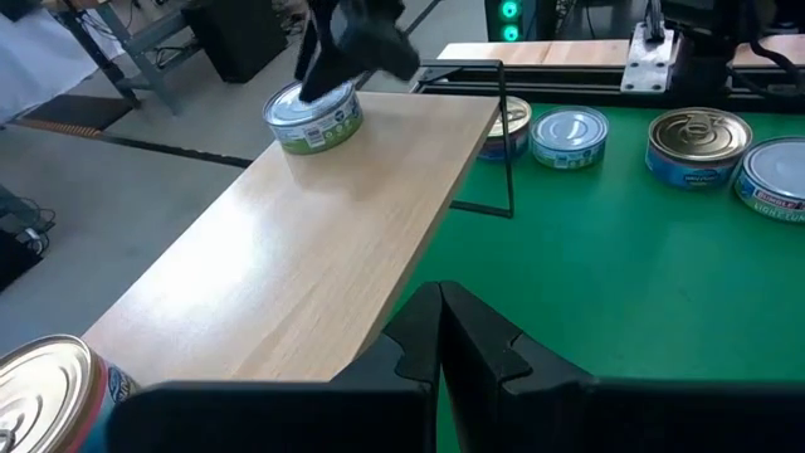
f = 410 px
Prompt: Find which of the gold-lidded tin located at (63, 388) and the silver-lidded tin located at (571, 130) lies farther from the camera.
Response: The silver-lidded tin is further away.

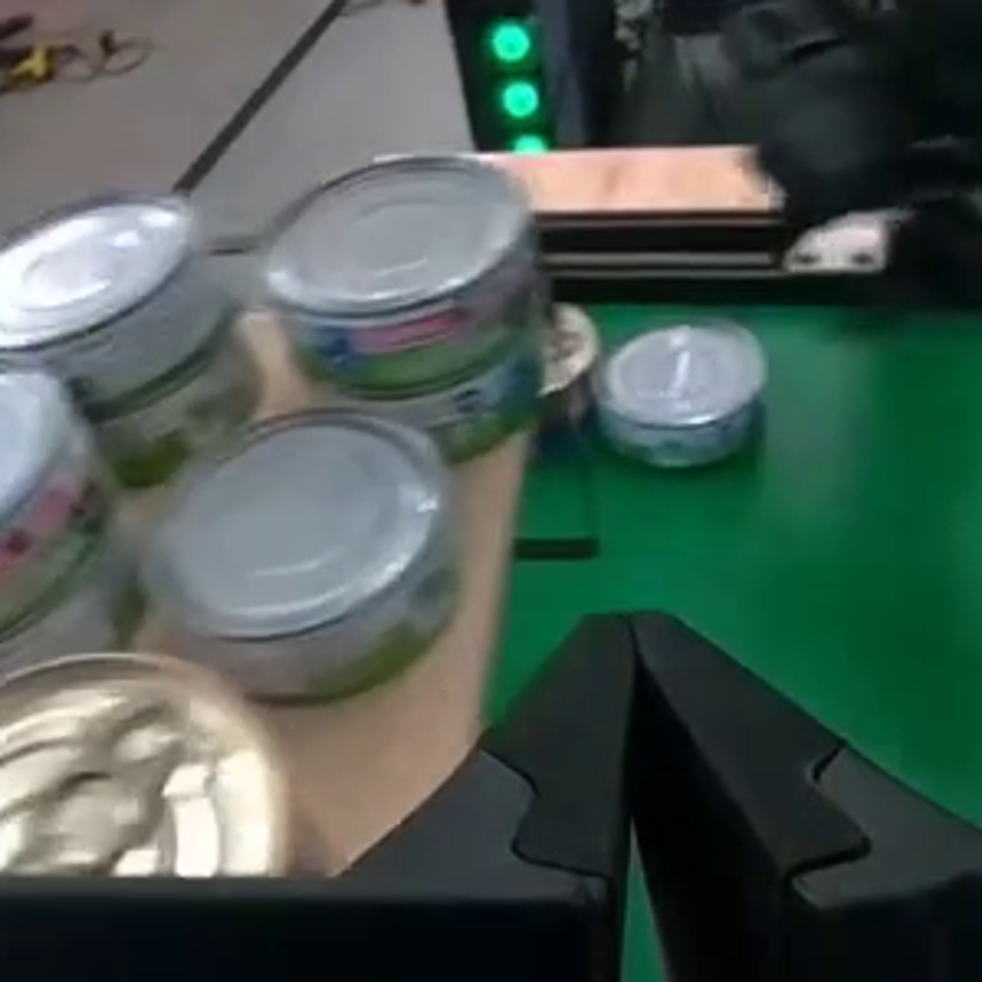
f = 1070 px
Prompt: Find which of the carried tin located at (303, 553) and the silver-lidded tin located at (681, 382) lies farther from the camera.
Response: The silver-lidded tin is further away.

